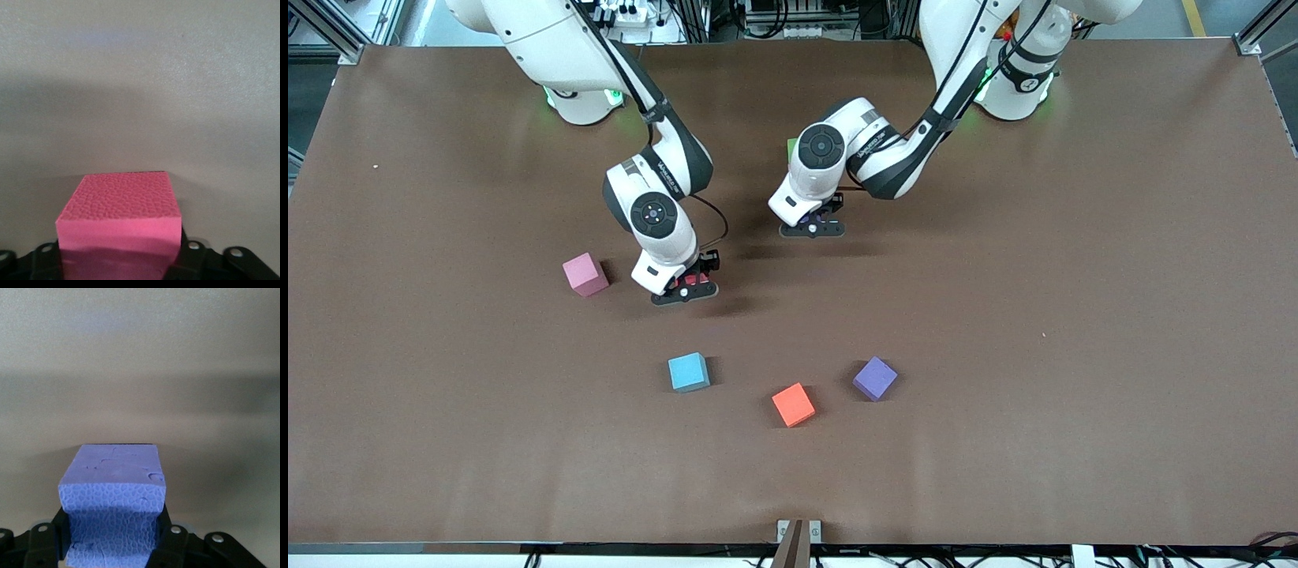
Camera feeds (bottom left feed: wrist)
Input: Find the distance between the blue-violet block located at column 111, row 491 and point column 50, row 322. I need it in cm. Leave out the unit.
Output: 11
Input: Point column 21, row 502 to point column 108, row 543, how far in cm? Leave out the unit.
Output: 10
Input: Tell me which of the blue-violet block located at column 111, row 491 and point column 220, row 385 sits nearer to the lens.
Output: blue-violet block located at column 111, row 491
